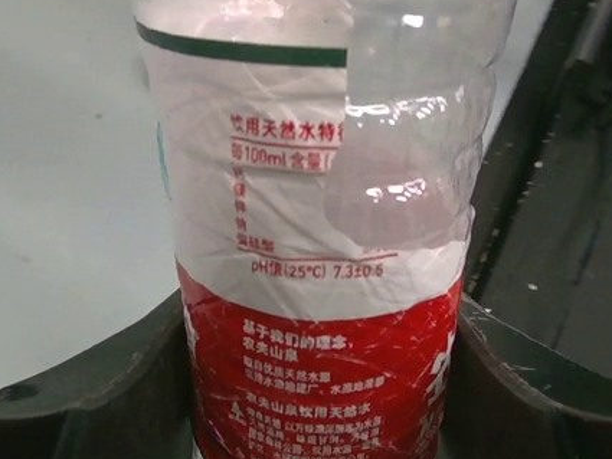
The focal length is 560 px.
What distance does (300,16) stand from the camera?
0.212 ft

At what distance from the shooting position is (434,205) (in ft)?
0.26

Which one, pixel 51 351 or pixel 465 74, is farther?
pixel 51 351

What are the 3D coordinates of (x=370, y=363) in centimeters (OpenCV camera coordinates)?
(1.0, 2.1, 8.7)

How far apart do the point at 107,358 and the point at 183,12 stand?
5.5 centimetres

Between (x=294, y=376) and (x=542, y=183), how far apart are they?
362 mm

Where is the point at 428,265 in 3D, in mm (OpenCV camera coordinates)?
(18, 5, 83)

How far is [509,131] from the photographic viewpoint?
1.355 feet

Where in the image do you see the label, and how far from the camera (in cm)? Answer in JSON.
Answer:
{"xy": [321, 357], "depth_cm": 8.5}

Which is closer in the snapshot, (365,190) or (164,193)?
(365,190)

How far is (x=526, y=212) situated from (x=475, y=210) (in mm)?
36

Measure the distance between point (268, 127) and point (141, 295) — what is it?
0.31 m

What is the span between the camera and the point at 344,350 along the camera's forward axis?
85 millimetres

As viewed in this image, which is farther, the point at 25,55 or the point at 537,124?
the point at 537,124

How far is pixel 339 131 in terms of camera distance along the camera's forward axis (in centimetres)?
7.0

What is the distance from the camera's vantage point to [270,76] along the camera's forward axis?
6.7 centimetres

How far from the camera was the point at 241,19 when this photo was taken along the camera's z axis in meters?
0.07

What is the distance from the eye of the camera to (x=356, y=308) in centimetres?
8.2
